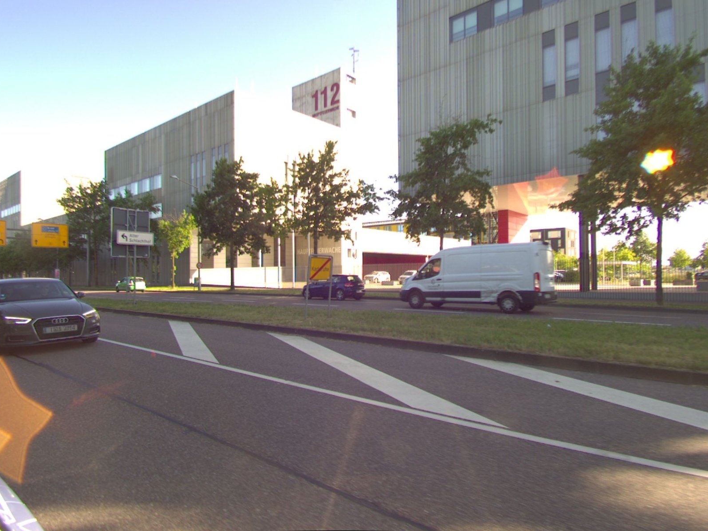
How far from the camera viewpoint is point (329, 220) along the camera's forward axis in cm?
3168

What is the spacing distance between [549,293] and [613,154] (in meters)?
7.24

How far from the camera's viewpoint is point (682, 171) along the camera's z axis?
1757 centimetres

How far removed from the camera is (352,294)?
23.9m

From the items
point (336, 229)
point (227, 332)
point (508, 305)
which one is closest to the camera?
point (227, 332)

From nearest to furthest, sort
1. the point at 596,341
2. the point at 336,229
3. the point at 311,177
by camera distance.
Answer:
the point at 596,341 < the point at 311,177 < the point at 336,229

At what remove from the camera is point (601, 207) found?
19082 mm

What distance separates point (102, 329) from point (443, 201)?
18.9 m

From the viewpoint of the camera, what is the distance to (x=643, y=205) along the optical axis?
19.8 meters

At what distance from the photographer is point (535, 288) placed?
14897mm

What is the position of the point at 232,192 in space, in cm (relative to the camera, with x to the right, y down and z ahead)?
(-966, -561, 3463)

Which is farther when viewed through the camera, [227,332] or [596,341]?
[227,332]

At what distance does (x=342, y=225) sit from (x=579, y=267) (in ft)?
62.0

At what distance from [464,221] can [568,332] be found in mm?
16508

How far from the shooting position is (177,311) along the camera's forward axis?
15020mm

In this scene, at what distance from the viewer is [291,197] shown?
29960 mm

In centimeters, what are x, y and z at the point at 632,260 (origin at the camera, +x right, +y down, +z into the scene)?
(1541, -28, 2488)

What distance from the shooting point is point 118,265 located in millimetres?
67895

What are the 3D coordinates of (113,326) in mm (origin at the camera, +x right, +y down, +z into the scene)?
(-6813, 1691, 12308)

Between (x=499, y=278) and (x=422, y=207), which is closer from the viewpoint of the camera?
(x=499, y=278)

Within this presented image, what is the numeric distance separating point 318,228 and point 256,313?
1755 centimetres

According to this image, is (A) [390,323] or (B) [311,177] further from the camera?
(B) [311,177]

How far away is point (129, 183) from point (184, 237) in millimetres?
30038
